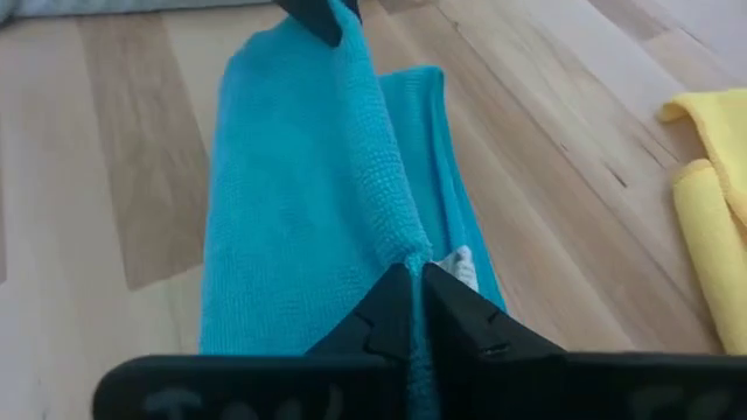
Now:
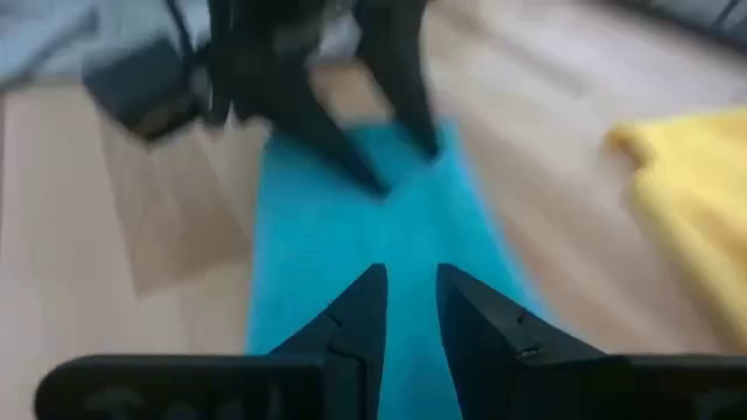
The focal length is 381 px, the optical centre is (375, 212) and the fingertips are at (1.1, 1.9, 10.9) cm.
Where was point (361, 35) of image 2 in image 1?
out of view
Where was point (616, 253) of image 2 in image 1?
[629, 257]
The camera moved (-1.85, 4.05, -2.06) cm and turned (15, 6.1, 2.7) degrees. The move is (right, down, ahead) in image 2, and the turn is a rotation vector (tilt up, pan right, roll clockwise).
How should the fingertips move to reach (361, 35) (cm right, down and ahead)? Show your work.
Match in image 1: out of view, so can't triangulate
Estimated depth ≈ 18.6 cm
Right of the camera = (x − centre x) × depth ÷ focal length = (361 − 375) × 18.6 ÷ 381 = -0.7 cm
Down from the camera = (y − centre y) × depth ÷ focal length = (35 − 212) × 18.6 ÷ 381 = -8.6 cm
From the fingertips = (right, down, depth) − fingertips = (-0.7, -8.6, 18.6) − (1.1, 1.9, 10.9) = (-1.8, -10.5, 7.7) cm
Is that point where the fingertips would close? no
